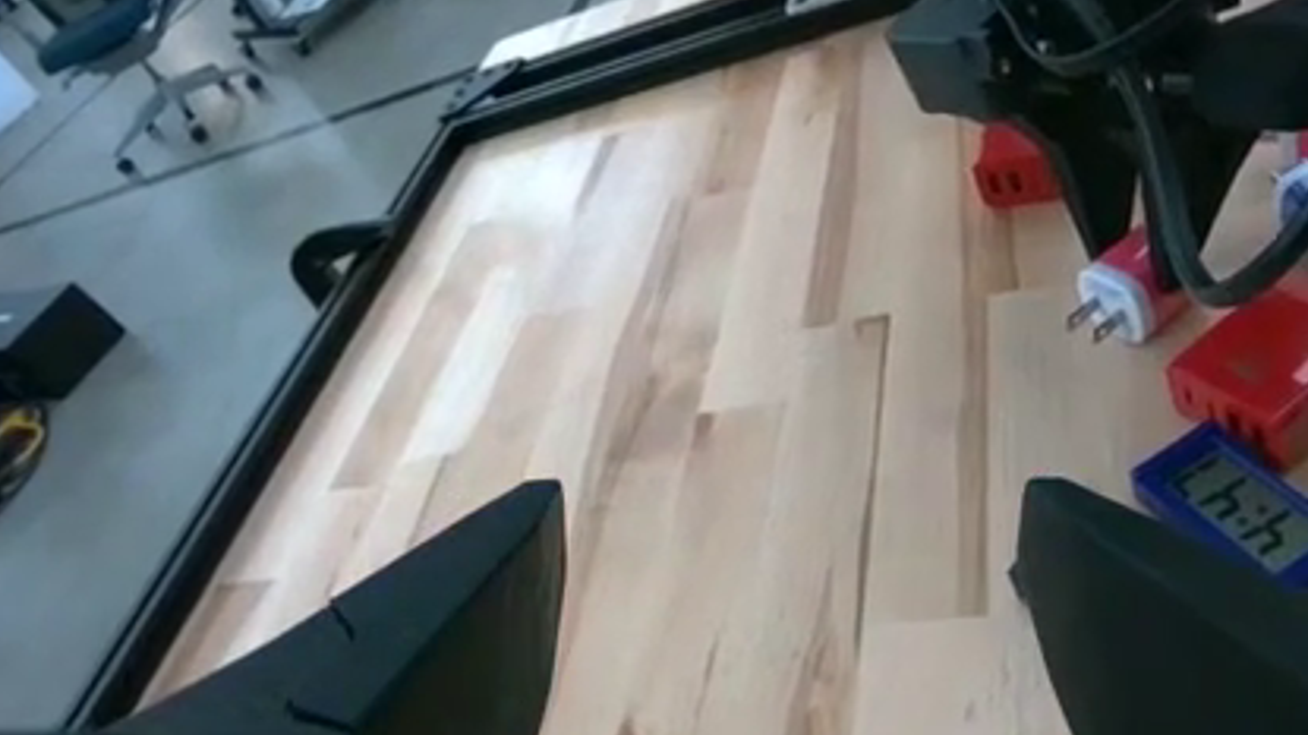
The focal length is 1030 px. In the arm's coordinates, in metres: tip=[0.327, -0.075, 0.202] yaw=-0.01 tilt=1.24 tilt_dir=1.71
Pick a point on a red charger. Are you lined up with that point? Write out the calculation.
Red charger: at (1296, 361)
Going straight down, the gripper lands: below the picture
Offset right in the picture: about 0.112 m
Offset up in the picture: about 0.170 m
Picture right, in the arm's axes = (cos(yaw), sin(yaw)) = (cos(-0.01), sin(-0.01)) = (1.000, -0.010)
Picture up, in the arm's axes = (-sin(yaw), cos(yaw)) = (0.010, 1.000)
Move = offset right * picture right + offset up * picture up = 0.112 * (1.000, -0.010) + 0.170 * (0.010, 1.000) = (0.114, 0.169) m
Target = tip + move = (0.327, -0.075) + (0.114, 0.169) = (0.441, 0.094) m
Length of the move = sqrt(0.114^2 + 0.169^2) = 0.204 m
Lined up (within 0.02 m)? 0.204 >= 0.02, so no
